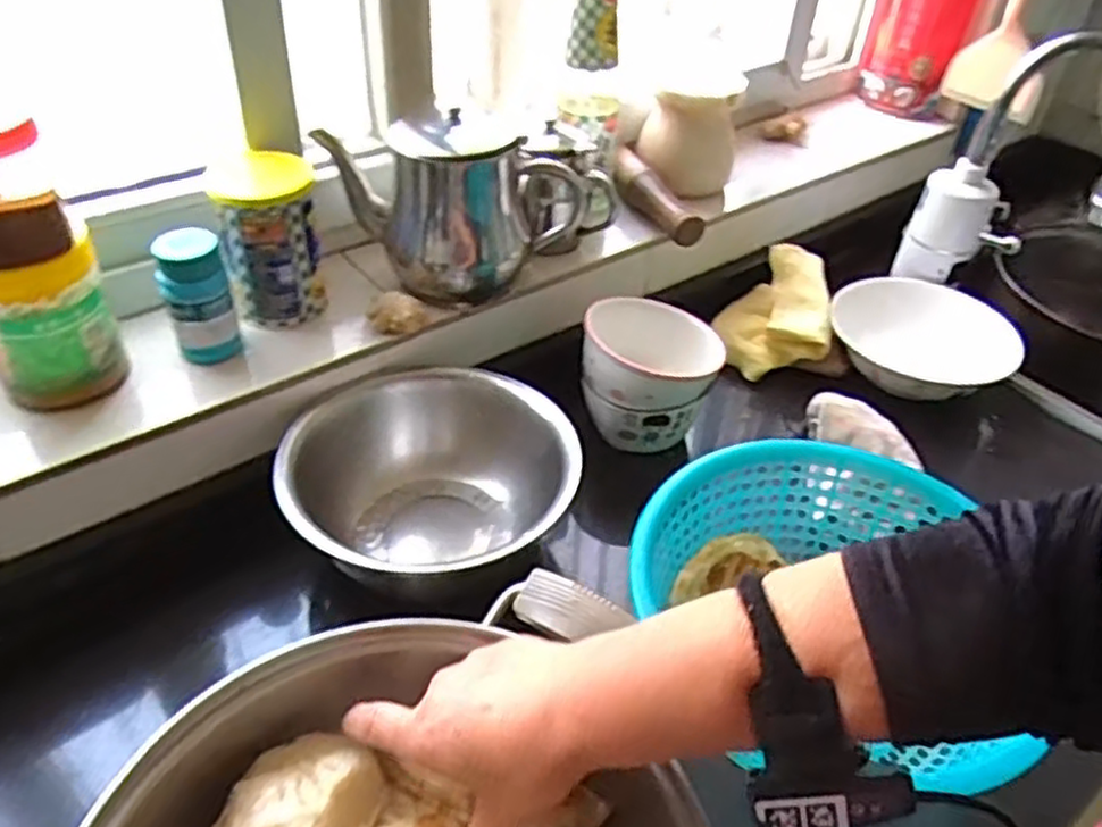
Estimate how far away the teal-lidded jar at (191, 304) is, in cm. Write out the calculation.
Opposite edges: (180, 228), (213, 365)
Actual span ≈ 10.3 cm
Span in pixels = sqrt((213 - 180)^2 + (365 - 228)^2) = 141 px
Focal length ≈ 850 px
Distance from the camera = focal length * actual span / span in pixels = 850 * 10.3 / 141 = 62.1 cm
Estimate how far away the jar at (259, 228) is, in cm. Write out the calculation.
Opposite edges: (256, 150), (275, 328)
Actual span ≈ 14.1 cm
Span in pixels = sqrt((275 - 256)^2 + (328 - 150)^2) = 179 px
Distance from the camera = focal length * actual span / span in pixels = 850 * 14.1 / 179 = 67.0 cm
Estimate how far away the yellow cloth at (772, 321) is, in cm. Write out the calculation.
Opposite edges: (771, 246), (771, 371)
Actual span ≈ 12.8 cm
Span in pixels = 371 - 246 = 125 px
Distance from the camera = focal length * actual span / span in pixels = 850 * 12.8 / 125 = 87.0 cm
